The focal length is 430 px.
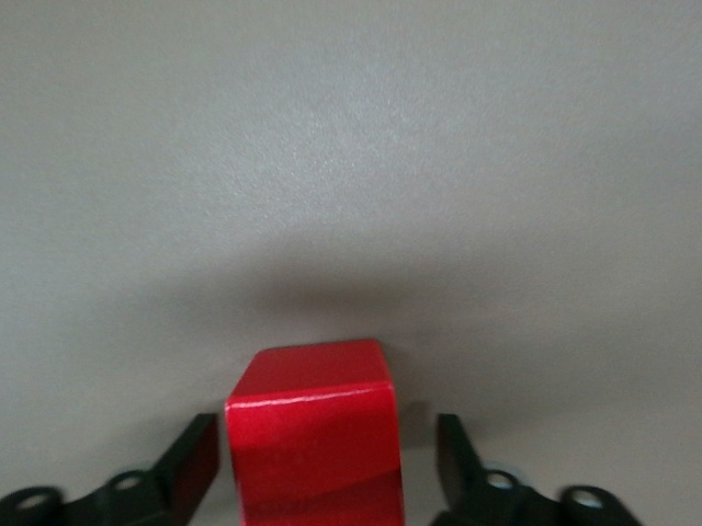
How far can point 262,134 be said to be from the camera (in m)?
0.161

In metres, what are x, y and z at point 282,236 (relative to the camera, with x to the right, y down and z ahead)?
(-0.028, -0.012, 0.165)

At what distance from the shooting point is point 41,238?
0.528ft

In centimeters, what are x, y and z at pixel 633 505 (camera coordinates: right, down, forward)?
(12.1, 10.3, 18.2)

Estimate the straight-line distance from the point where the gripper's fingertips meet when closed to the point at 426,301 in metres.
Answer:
0.063

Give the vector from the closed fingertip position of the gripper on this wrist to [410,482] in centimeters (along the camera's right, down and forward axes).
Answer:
(3.4, 2.8, 1.3)

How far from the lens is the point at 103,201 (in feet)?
0.527

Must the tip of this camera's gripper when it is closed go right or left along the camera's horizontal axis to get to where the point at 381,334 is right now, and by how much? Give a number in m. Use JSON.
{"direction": "right", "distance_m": 0.021}

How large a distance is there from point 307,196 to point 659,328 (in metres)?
0.154

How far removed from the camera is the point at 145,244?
16.3 cm

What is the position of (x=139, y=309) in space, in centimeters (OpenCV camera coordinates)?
(-8.4, 1.6, 16.5)

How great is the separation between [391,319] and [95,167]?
0.417 ft

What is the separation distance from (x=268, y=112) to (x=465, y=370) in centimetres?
12.8

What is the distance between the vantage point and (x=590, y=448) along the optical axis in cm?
17.9

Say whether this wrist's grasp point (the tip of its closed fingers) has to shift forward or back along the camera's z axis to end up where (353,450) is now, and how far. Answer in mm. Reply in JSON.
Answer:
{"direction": "back", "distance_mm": 43}

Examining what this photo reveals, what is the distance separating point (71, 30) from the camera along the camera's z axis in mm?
154

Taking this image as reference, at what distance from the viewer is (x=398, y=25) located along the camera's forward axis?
0.159 meters

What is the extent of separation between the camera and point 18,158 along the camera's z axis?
0.518 feet

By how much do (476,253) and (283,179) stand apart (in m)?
0.081

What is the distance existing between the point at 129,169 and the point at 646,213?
0.204 m

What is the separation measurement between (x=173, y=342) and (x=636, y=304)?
7.40 inches

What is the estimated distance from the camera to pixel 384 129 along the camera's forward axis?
0.162 meters
